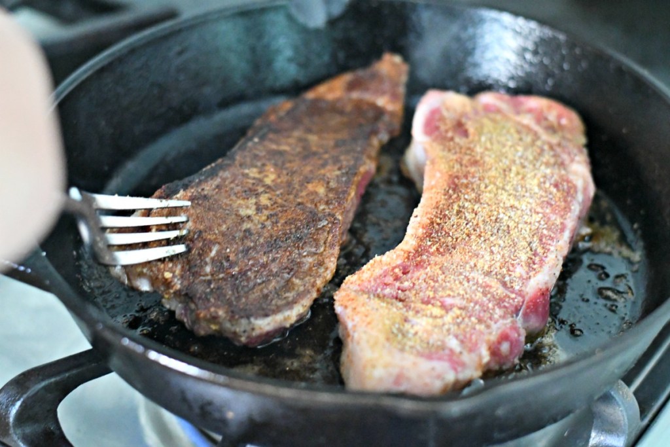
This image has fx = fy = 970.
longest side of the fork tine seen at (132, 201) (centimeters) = 5
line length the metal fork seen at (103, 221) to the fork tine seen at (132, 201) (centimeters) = 2
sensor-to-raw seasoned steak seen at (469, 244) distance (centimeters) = 44
